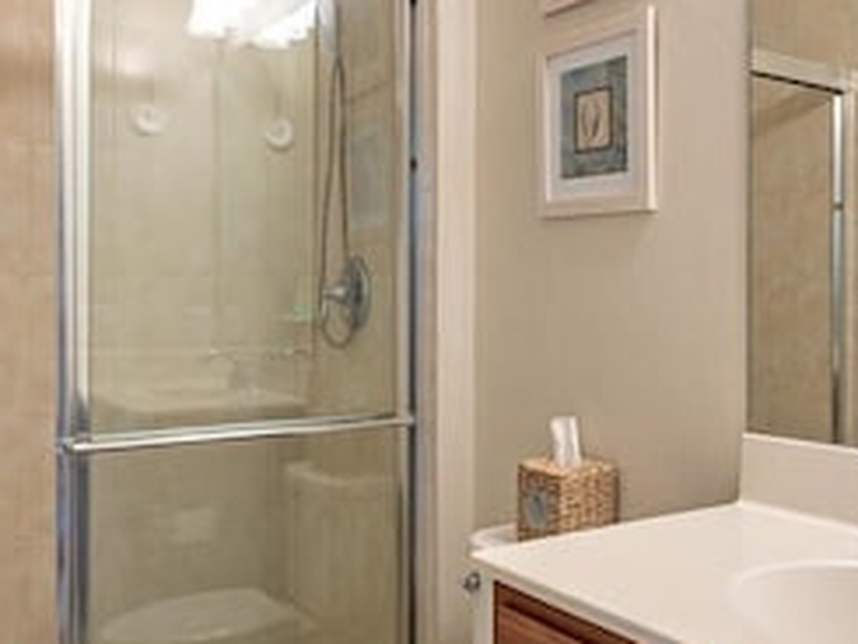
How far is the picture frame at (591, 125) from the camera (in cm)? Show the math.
Edges: (602, 29), (600, 215)
Real size ≈ 32.8 cm
Size in the image = √((602 − 600)² + (215 − 29)²) = 186 px
Focal length ≈ 900 px
Distance = focal length × real size / size in the image = 900 × 32.8 / 186 = 158.7 cm
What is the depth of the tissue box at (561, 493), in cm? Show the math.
Edges: (516, 498), (620, 498)
Real size ≈ 17.9 cm
Size in the image = 620 − 516 = 104 px
Distance = focal length × real size / size in the image = 900 × 17.9 / 104 = 154.9 cm
